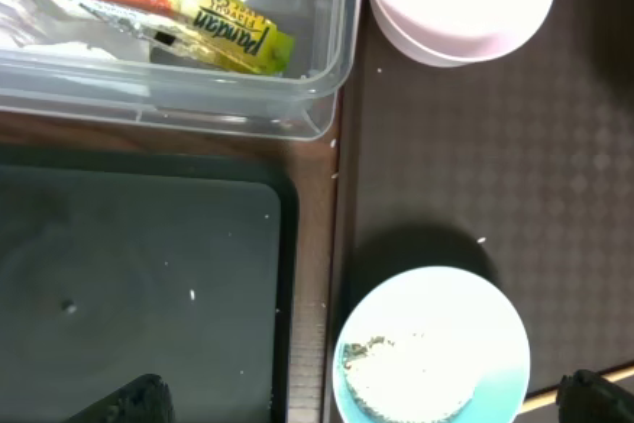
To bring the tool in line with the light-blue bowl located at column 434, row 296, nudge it right.
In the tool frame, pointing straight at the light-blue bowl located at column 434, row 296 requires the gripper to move down.
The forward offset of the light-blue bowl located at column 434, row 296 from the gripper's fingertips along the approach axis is 7.4 inches.
